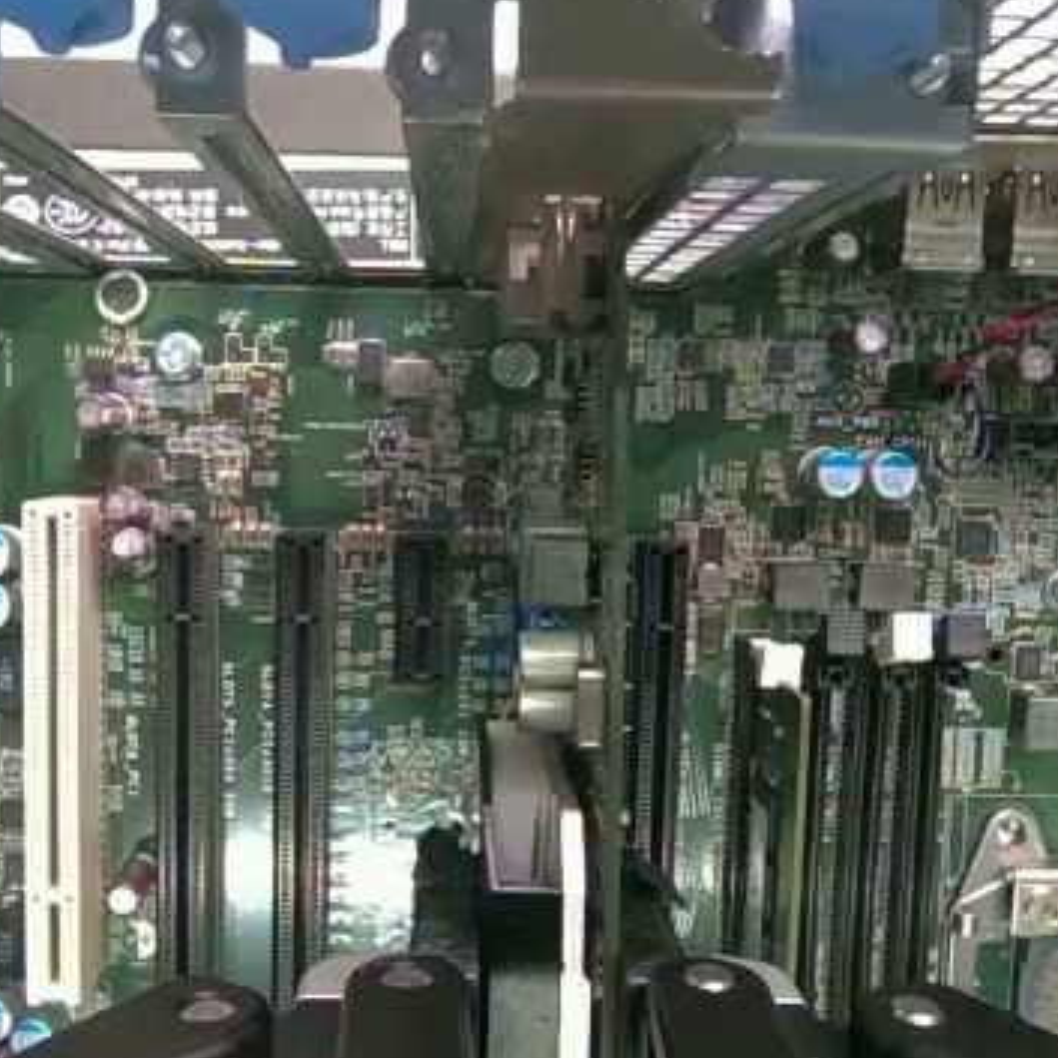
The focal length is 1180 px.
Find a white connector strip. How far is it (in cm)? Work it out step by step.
Location: (58, 523)
Opposite edges: (62, 499), (62, 1002)
Apparent size = 1002 − 499 = 503 px
True size ≈ 8.6 cm
Distance from the camera = focal length × true size ÷ apparent size = 1180 × 8.6 ÷ 503 = 20.2 cm
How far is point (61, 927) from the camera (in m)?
0.199
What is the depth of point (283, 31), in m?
0.089
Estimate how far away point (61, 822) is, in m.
0.199
